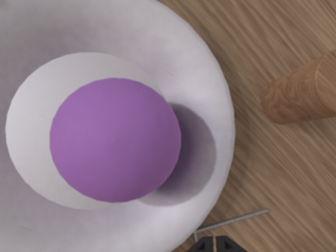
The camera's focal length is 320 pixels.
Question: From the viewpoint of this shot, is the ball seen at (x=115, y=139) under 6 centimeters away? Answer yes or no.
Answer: no

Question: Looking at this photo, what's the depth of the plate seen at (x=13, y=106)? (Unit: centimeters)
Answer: 21.2

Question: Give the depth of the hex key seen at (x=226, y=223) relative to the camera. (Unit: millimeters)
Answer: 214

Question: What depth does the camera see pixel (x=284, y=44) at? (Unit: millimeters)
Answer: 226

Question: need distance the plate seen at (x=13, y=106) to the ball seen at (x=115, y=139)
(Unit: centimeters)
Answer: 9.8

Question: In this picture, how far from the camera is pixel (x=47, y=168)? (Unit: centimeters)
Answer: 21.1

